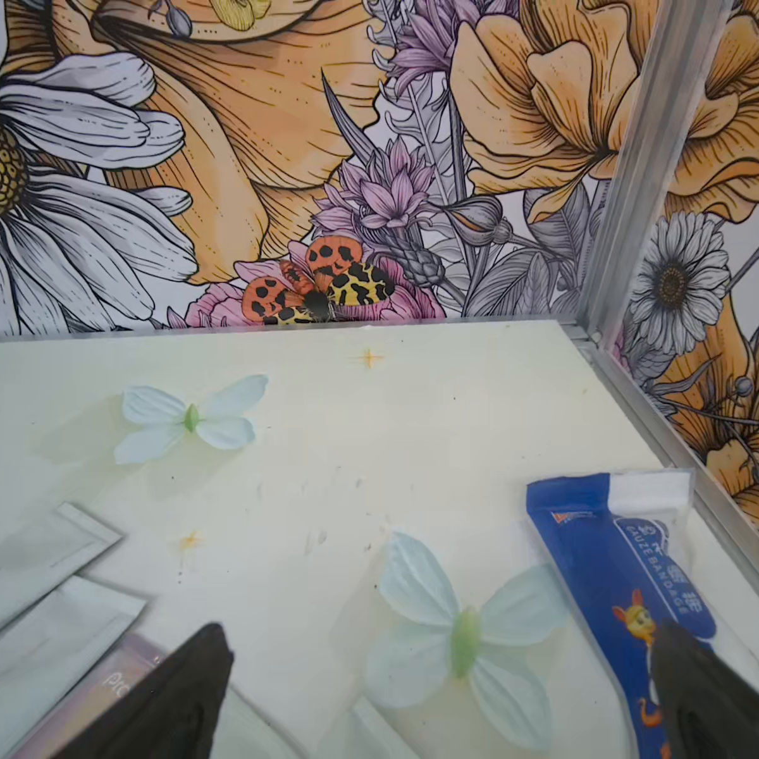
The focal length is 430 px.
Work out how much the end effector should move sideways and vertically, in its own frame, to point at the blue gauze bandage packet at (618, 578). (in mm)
98 to the right, then 106 down

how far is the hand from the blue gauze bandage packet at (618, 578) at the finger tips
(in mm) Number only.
180

